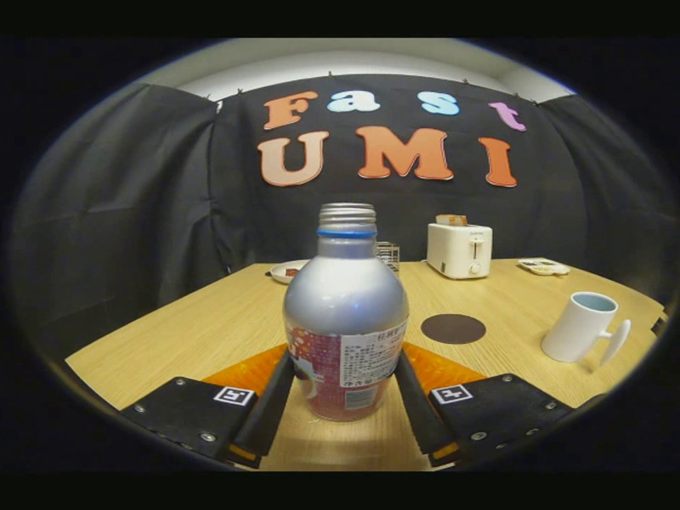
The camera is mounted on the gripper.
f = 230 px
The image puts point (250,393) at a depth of 7.4 centimeters.
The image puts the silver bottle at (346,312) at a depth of 9.6 centimeters.
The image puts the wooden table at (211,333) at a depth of 30.5 centimeters.
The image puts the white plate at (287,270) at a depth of 65.1 centimeters.
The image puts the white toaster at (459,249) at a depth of 53.0 centimeters.
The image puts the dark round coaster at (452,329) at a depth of 29.9 centimeters.
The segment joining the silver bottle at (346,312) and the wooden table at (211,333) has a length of 31.3 centimeters.
